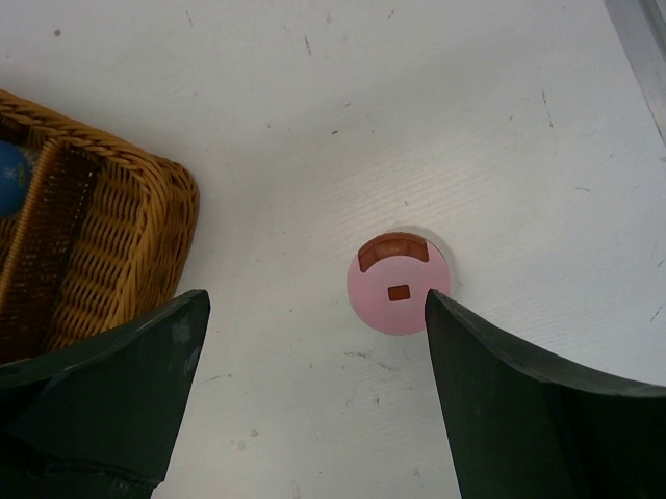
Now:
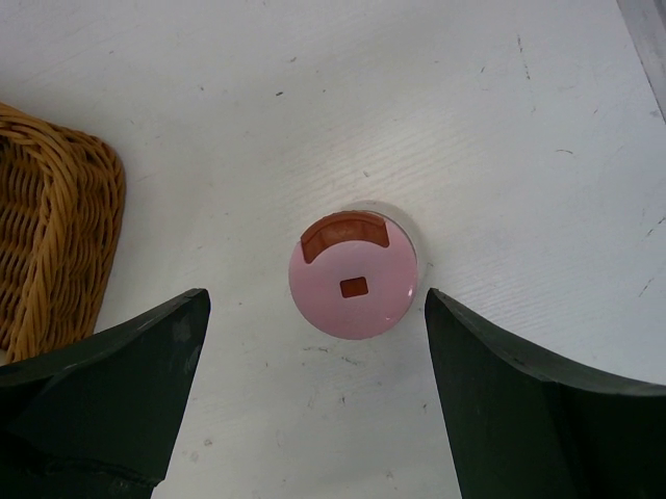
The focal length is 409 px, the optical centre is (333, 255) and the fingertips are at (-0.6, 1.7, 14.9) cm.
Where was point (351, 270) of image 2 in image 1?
[397, 279]
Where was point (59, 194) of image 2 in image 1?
[154, 210]
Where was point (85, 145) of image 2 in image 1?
[171, 169]
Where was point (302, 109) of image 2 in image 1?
[353, 146]
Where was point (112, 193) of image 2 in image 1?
[189, 211]
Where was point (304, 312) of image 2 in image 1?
[358, 311]
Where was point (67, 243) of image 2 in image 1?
[155, 250]
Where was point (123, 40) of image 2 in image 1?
[205, 84]
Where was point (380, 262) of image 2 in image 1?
[421, 274]
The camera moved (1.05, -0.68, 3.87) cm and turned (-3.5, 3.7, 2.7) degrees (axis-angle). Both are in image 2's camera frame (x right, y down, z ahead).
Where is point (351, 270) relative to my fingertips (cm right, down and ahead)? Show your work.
Match in image 1: (397, 279)
Lens distortion: small
Without the rotation = (397, 279) rotated by (3.5, -3.7, -2.7) degrees = (371, 252)
Parallax in x = 371 - 351 = 20 px
Pixels from centre = 371 - 333 = 38 px
Depth = (focal length × move right - pixels from centre × move ahead) / parallax = (409 × 1.05 - 38 × 3.87) / 20 = (429.45 - 147.06) / 20 = 282.39 / 20 = 14.1 cm
Right of the camera = (x - centre x) × depth / focal length = (351 - 333) × 14.1 / 409 = 0.6 cm
Down from the camera = (y - centre y) × depth / focal length = (270 - 255) × 14.1 / 409 = 0.5 cm
Offset = (right, down, depth) - fingertips = (0.6, 0.5, 14.1) - (-0.6, 1.7, 14.9) = (1.2, -1.2, -0.8) cm
Would closing now pinch that exact spot? maybe
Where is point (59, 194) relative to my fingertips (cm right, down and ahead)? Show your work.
Match in image 1: (154, 210)
Lens distortion: small
Without the rotation = (154, 210) rotated by (3.5, -3.7, -2.7) degrees = (117, 192)
Parallax in x = 117 - 59 = 58 px
Pixels from centre = 117 - 333 = -216 px
Depth = (focal length × move right - pixels from centre × move ahead) / parallax = (409 × 1.05 - (-216) × 3.87) / 58 = (429.45 - (-835.92)) / 58 = 1265.37 / 58 = 21.8 cm
Right of the camera ≈ -14.8 cm
Down from the camera ≈ -3.3 cm
Offset = (right, down, depth) - fingertips = (-14.8, -3.3, 21.8) - (-0.6, 1.7, 14.9) = (-14.2, -5.0, 6.9) cm
Would closing now pinch that exact spot? no
